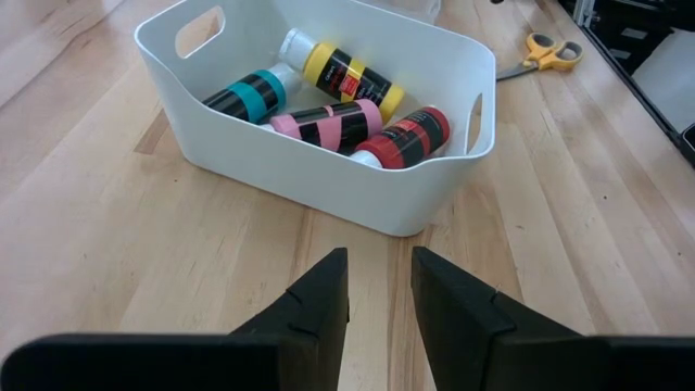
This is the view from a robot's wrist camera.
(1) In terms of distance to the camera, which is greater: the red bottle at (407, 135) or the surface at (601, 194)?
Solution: The surface at (601, 194) is more distant.
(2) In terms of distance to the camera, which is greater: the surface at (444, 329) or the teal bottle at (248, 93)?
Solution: The teal bottle at (248, 93) is more distant.
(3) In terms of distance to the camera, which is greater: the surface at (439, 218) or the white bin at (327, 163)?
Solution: The surface at (439, 218) is more distant.
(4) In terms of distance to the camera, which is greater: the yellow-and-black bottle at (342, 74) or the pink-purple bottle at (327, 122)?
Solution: The yellow-and-black bottle is more distant.
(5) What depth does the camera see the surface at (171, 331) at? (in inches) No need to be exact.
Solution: Around 7 inches.
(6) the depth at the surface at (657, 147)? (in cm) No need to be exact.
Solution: The camera is 36 centimetres from the surface at (657, 147).
